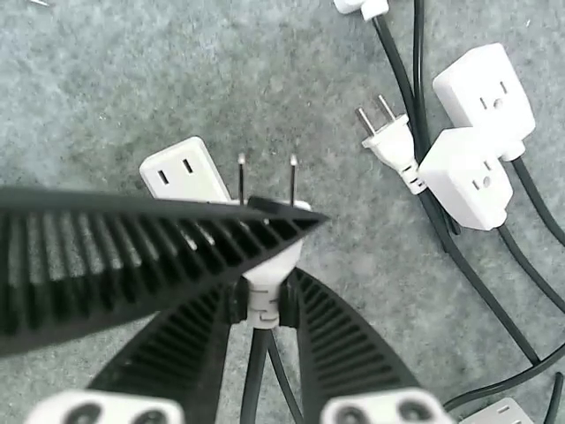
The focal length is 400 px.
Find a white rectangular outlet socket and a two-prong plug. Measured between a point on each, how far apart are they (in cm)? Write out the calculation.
White rectangular outlet socket: pixel (181, 172), depth ≈ 18.0 cm
Two-prong plug: pixel (391, 143), depth ≈ 20.0 cm
Gap across the image ≈ 10.2 cm
Depth gap = 20.0 − 18.0 = 2.0 cm
Total distance = √(gap across the image² + depth gap²) = √(10.2² + 2.0²) = 10.4 cm
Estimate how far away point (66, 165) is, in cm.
19.5
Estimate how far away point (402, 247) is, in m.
0.221
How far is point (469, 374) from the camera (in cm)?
24.0
